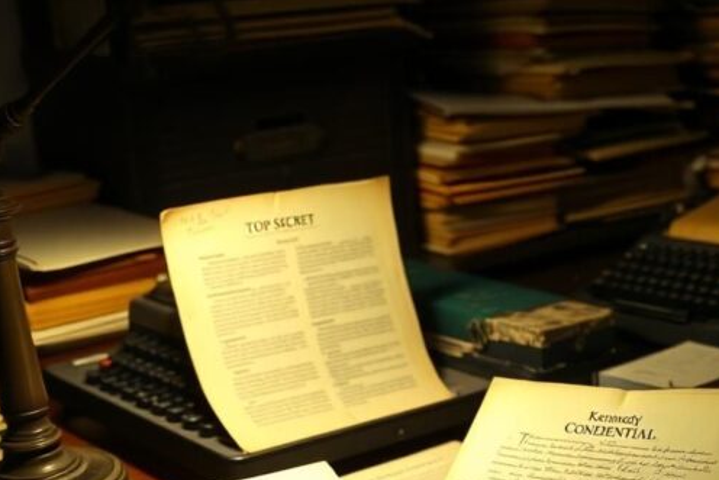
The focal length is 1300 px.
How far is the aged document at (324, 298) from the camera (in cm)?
131.5
